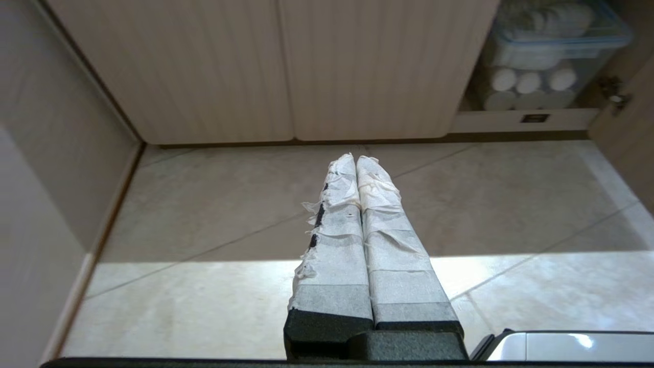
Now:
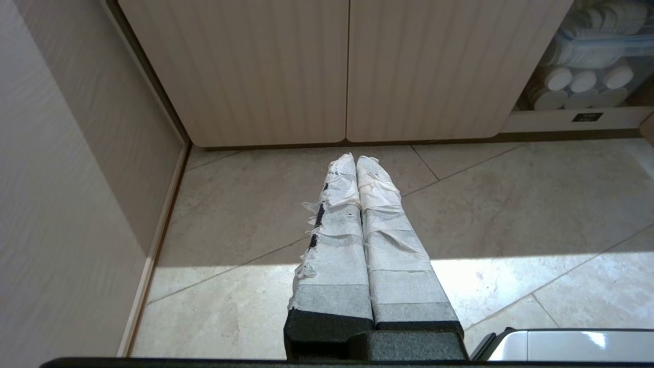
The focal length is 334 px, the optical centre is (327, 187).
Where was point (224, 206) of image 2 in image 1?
[171, 203]
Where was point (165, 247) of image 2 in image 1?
[109, 243]
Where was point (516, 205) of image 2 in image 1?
[462, 205]
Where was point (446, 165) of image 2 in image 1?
[397, 165]
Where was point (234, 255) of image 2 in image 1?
[176, 252]
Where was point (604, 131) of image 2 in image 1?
[552, 132]
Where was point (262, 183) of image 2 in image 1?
[212, 180]
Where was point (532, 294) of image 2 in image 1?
[467, 293]
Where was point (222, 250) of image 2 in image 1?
[165, 246]
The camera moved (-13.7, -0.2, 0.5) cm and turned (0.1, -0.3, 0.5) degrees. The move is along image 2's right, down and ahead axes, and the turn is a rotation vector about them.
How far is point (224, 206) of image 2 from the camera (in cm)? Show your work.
In image 1: (171, 203)
Lens distortion: small
Without the rotation = (171, 203) rotated by (-0.1, 0.3, -0.5) degrees = (173, 205)
Shift in x = 173 - 224 = -51 px
Pixels from centre = 173 - 327 = -154 px
Depth = (focal length · move right - pixels from centre · move ahead) / shift = (334 · (-13.7) - (-154) · 0.5) / (-51) = (-4575.8 - (-77)) / (-51) = -4498.8 / (-51) = 88.2 cm
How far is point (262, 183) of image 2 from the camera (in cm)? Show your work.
In image 1: (212, 180)
Lens distortion: small
Without the rotation = (212, 180) rotated by (-0.1, 0.3, -0.5) degrees = (214, 182)
Shift in x = 214 - 262 = -48 px
Pixels from centre = 214 - 327 = -113 px
Depth = (focal length · move right - pixels from centre · move ahead) / shift = (334 · (-13.7) - (-113) · 0.5) / (-48) = (-4575.8 - (-56.5)) / (-48) = -4519.3 / (-48) = 94.2 cm
